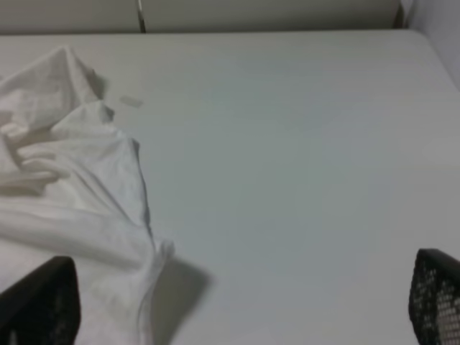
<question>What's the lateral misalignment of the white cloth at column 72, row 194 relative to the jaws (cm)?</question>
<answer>left: 15.8</answer>
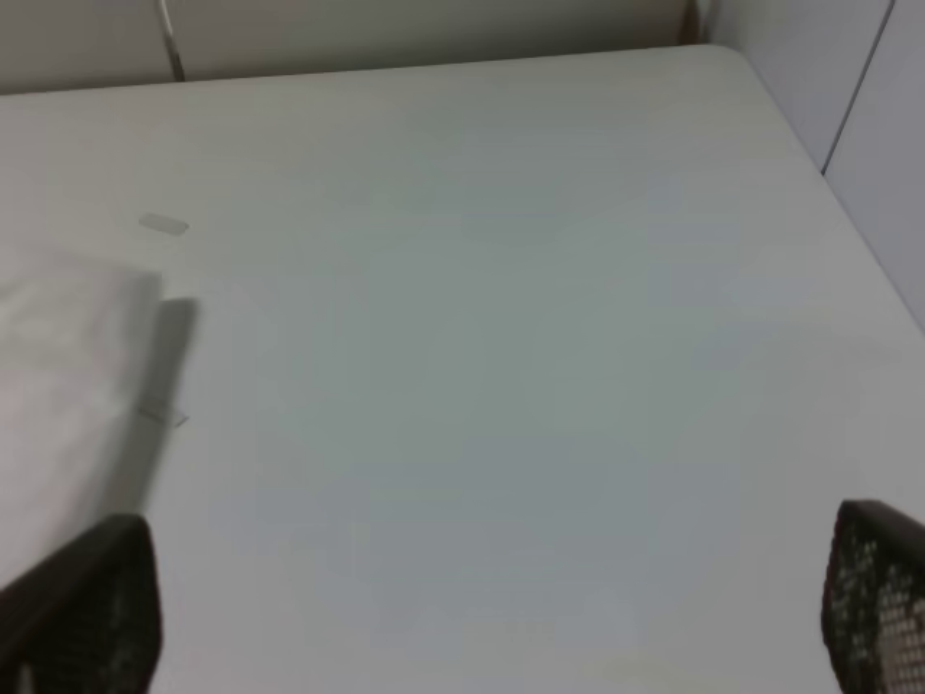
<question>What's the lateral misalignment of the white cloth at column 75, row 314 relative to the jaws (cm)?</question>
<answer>left: 21.0</answer>
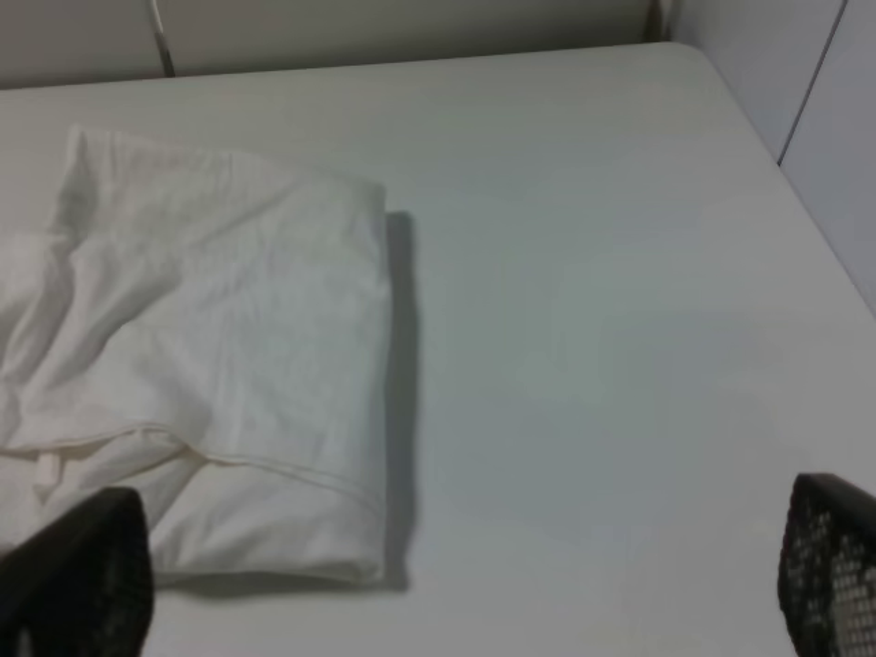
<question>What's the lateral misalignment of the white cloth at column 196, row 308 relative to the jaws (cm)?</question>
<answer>left: 13.1</answer>
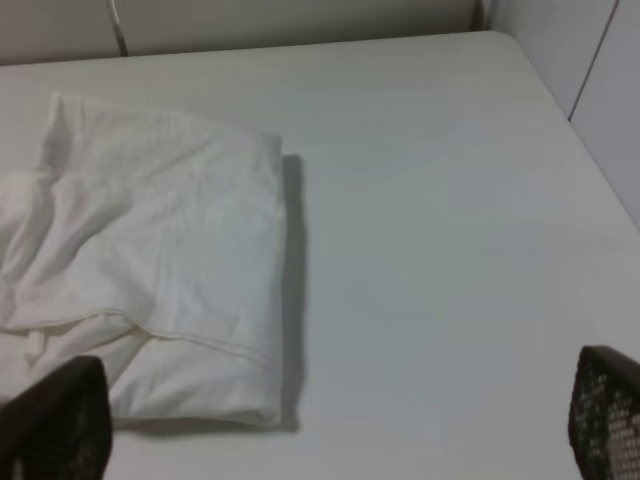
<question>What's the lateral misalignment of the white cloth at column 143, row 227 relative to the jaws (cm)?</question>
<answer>left: 13.2</answer>
